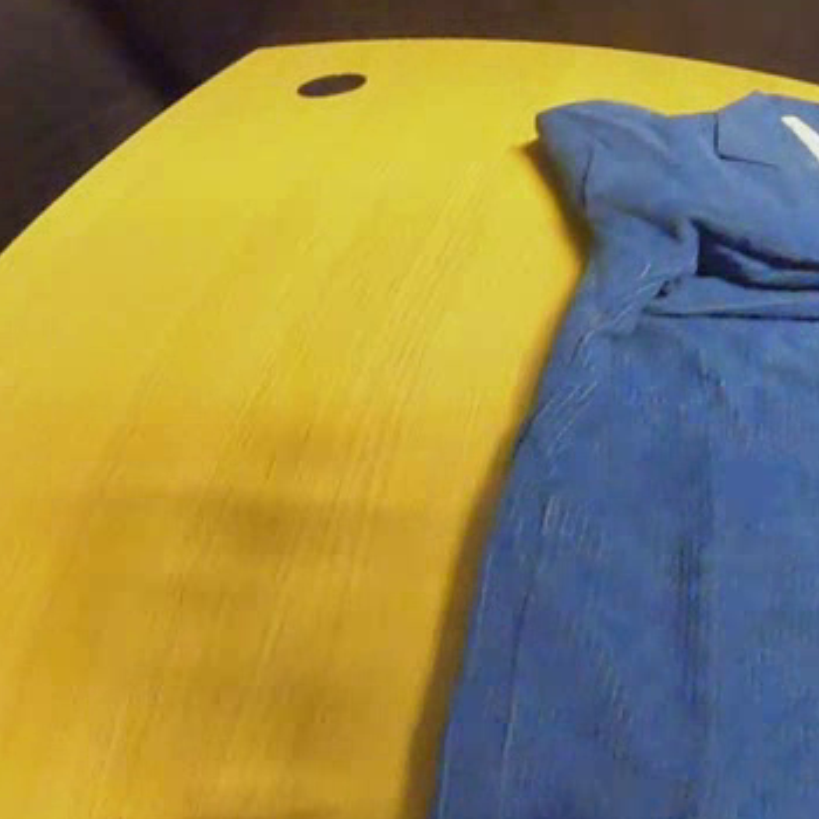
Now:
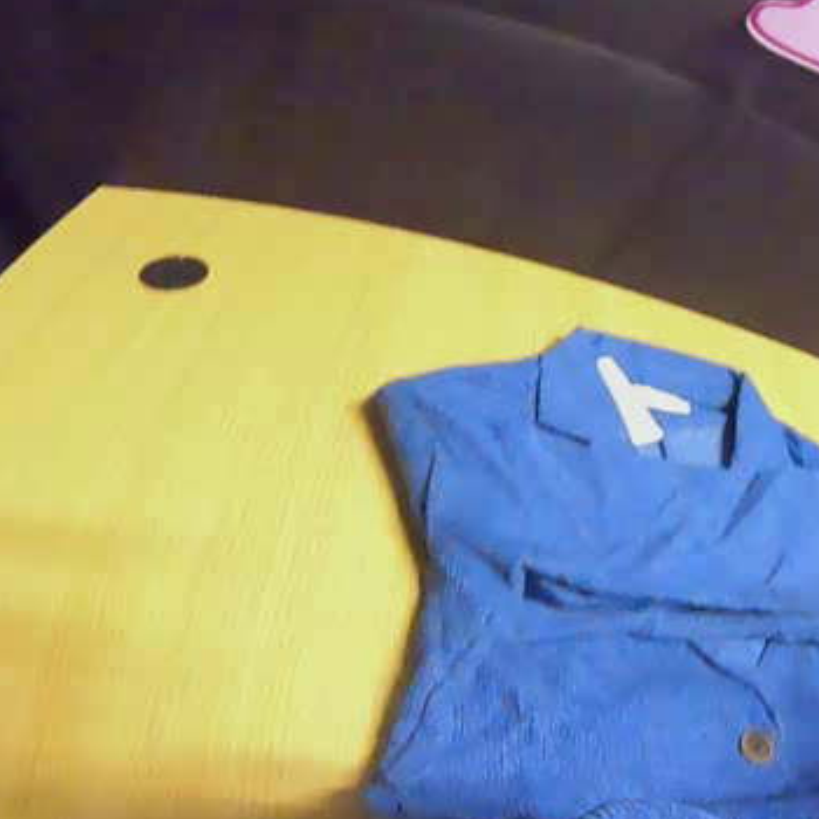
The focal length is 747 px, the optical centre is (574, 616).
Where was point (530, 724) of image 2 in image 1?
[715, 386]
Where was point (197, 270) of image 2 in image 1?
[355, 81]
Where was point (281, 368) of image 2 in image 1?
[439, 132]
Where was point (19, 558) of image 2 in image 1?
[152, 284]
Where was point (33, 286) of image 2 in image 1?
[189, 111]
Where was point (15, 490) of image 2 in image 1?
[158, 239]
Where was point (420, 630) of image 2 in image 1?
[581, 300]
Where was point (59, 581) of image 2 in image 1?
[188, 294]
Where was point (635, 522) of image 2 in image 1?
out of view
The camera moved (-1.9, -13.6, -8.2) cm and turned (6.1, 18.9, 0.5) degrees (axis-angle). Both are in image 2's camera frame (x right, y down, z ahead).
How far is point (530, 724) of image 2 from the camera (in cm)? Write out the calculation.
Same point in image 1: (715, 386)
Lens distortion: too large to triangulate
Depth by eye: about 37.7 cm
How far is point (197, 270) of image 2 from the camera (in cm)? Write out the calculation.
Same point in image 1: (355, 81)
Lens distortion: too large to triangulate
Depth by eye: about 49.9 cm
